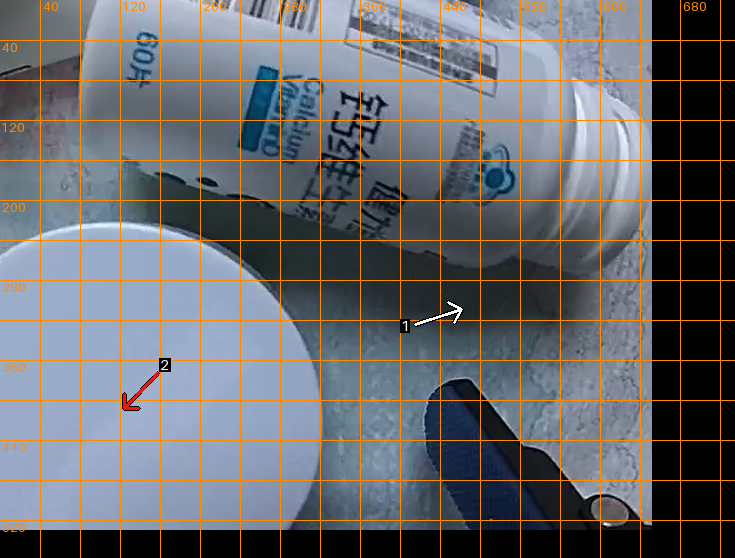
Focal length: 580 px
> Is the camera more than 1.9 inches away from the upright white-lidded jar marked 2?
yes
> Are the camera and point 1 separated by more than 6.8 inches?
no
